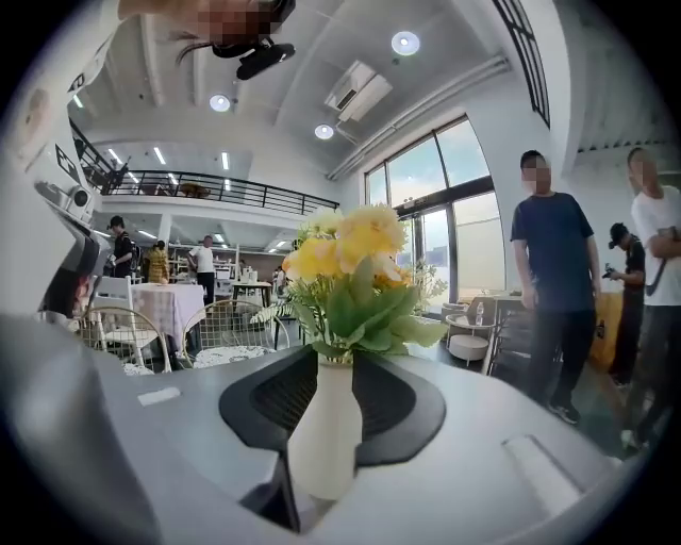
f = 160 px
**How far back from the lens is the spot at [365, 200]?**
4.66 meters.

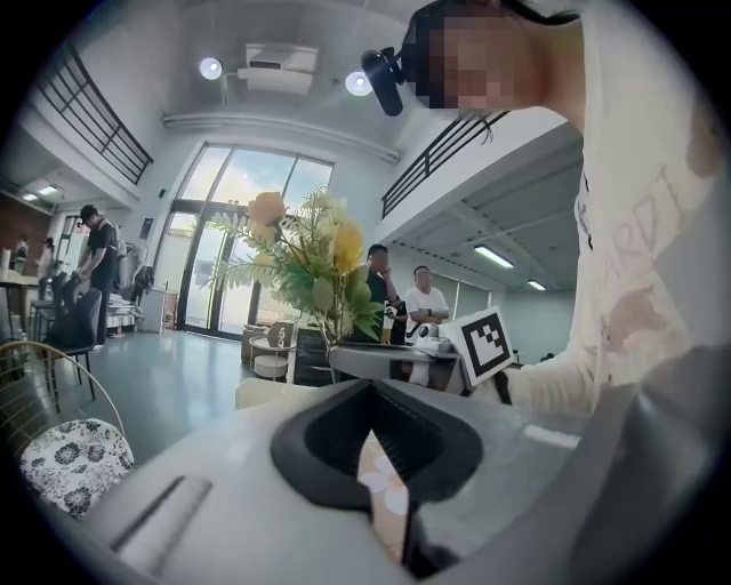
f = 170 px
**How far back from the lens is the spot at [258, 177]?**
2.93 meters.

